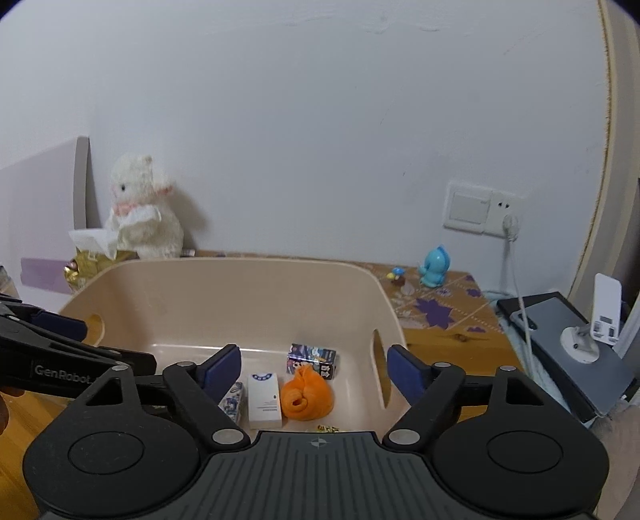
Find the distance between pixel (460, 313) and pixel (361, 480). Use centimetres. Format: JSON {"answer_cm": 42.0}
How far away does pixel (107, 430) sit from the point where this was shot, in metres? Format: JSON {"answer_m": 0.049}
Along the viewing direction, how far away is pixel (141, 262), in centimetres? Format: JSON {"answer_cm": 27.7}
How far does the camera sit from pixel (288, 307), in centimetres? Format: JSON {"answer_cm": 30.1}
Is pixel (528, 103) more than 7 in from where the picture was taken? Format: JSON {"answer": true}
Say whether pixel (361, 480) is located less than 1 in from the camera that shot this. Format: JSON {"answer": false}
